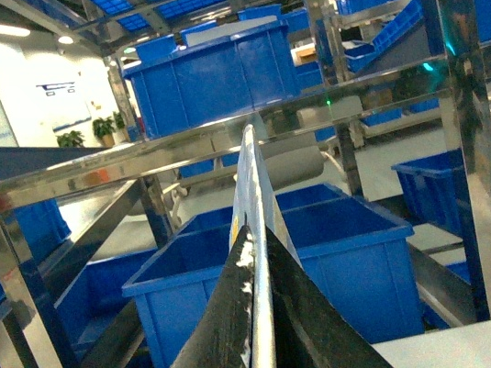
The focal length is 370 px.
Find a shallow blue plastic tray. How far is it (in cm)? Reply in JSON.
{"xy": [226, 76], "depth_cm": 76.2}
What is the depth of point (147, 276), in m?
0.709
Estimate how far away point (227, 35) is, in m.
0.743
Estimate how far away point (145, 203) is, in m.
1.257
